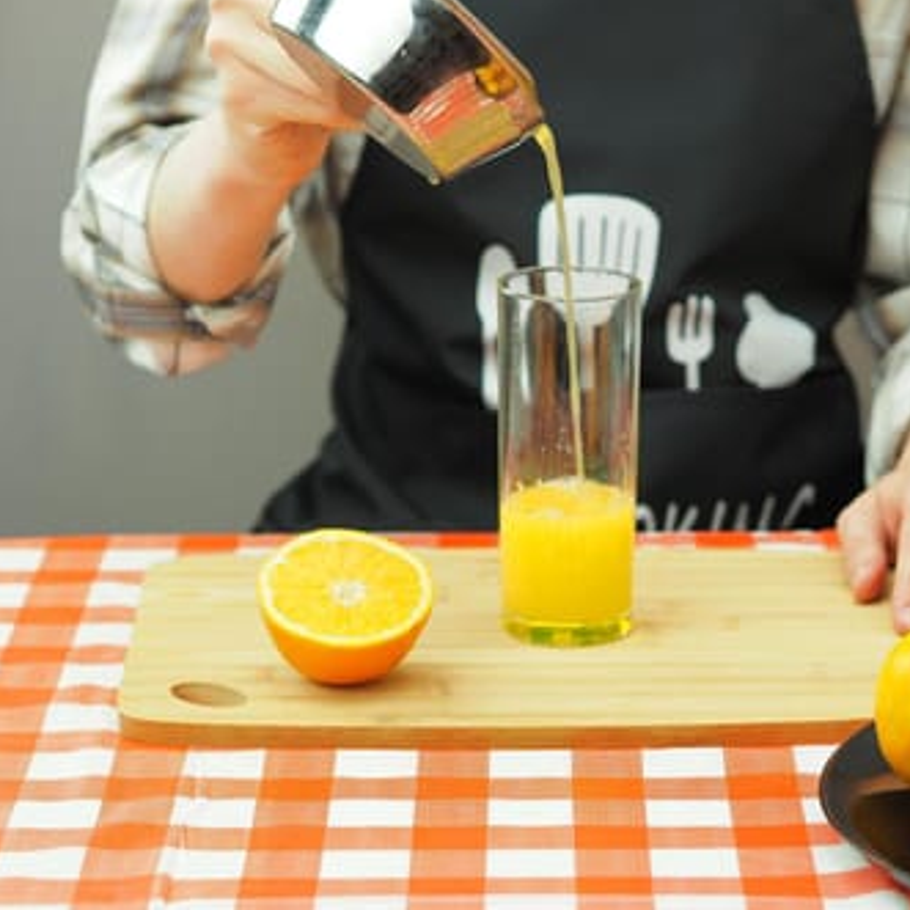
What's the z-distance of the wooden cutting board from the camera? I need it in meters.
1.58m
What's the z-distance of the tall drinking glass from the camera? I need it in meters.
1.64m
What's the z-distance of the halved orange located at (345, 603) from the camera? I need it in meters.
1.58m
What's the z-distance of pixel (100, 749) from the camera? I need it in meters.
1.53m
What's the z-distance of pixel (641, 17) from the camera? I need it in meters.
1.96m
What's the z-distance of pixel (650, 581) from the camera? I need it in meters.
1.72m
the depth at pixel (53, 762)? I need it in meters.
1.52m
